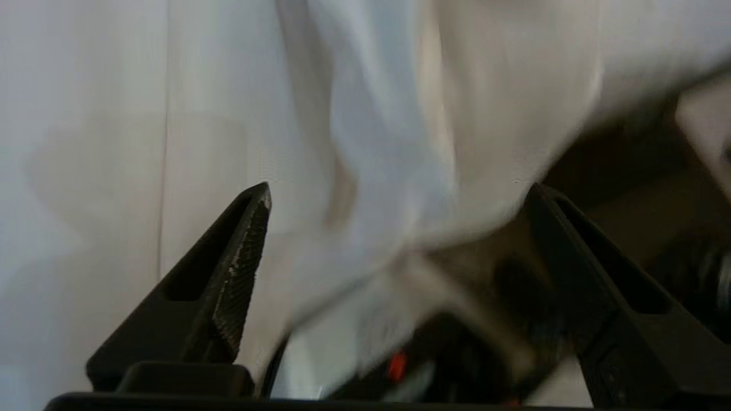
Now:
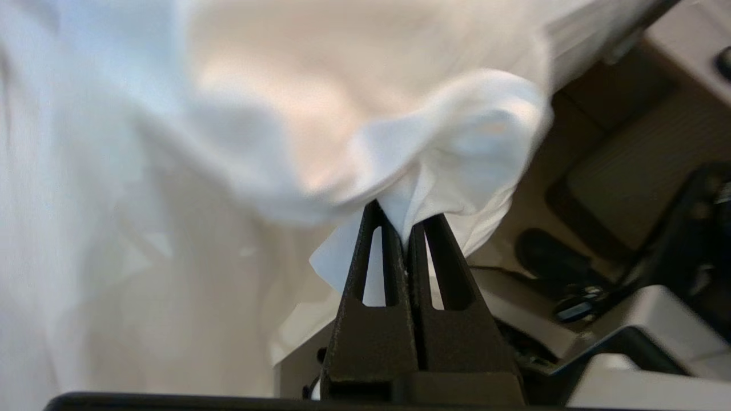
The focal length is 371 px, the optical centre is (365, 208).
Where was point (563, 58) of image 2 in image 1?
[599, 110]
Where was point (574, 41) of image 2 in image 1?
[612, 98]
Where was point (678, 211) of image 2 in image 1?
[661, 272]
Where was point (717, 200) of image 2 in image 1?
[695, 272]
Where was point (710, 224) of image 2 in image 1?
[684, 291]
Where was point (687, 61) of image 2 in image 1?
[701, 147]
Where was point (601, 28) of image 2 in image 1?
[637, 95]
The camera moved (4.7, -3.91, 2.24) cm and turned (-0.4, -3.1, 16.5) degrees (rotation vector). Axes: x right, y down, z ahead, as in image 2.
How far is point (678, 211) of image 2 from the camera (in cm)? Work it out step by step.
Same point in image 1: (661, 272)
Lens distortion: small
Corrected for the turn = (661, 272) rotated by (0.4, 3.1, -16.5) degrees = (701, 179)
Parallax in y = 179 − 211 = -32 px
Pixels from centre = 179 − 208 = -29 px
Depth = (focal length × move down − pixels from centre × move ahead) / parallax = (371 × (-3.91) − (-29) × 2.24) / (-32) = (-1450.61 − (-64.96)) / (-32) = -1385.65 / (-32) = 43.3 cm
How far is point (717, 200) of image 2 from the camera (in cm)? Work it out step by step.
Same point in image 1: (695, 272)
Lens distortion: small
Corrected for the turn = (695, 272) rotated by (0.4, 3.1, -16.5) degrees = (737, 168)
Parallax in y = 168 − 200 = -32 px
Pixels from centre = 168 − 208 = -40 px
Depth = (focal length × move down − pixels from centre × move ahead) / parallax = (371 × (-3.91) − (-40) × 2.24) / (-32) = (-1450.61 − (-89.6)) / (-32) = -1361.01 / (-32) = 42.5 cm
